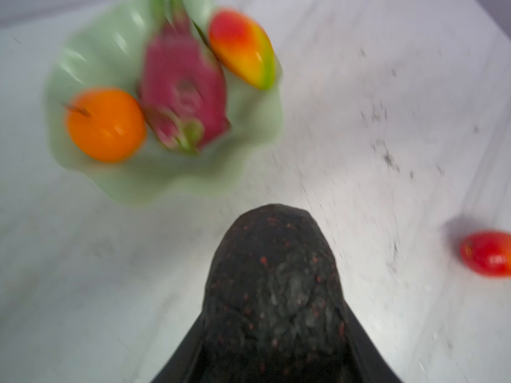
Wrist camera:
Operator: Which would be the incorrect pick if the instruction was 'take the one on the left in this view', the orange at [105, 123] or the dragon fruit at [182, 89]?
Robot: The dragon fruit.
Operator: If the dragon fruit at [182, 89] were pushed directly away from the orange at [105, 123], would it move to the left or right in the image?
Robot: Right.
